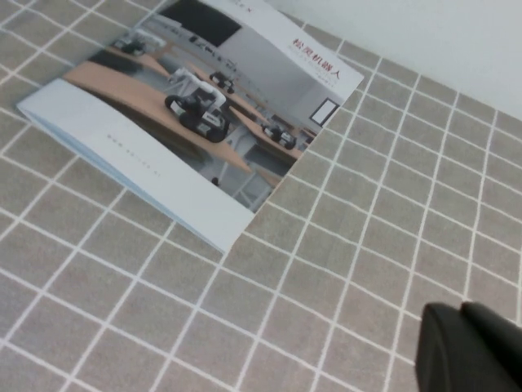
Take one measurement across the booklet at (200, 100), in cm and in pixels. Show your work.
True size ≈ 21.5 cm
Edge pixels: (119, 37), (288, 170)
Size in the image = √((288 − 119)² + (170 − 37)²) = 215 px
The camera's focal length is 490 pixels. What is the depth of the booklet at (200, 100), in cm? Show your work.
Distance from the camera = focal length × true size / size in the image = 490 × 21.5 / 215 = 49.0 cm
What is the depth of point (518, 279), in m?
0.45
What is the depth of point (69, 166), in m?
0.40
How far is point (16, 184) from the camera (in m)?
0.38
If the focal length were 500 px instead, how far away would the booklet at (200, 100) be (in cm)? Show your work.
Distance from the camera = focal length × true size / size in the image = 500 × 21.5 / 215 = 50.0 cm
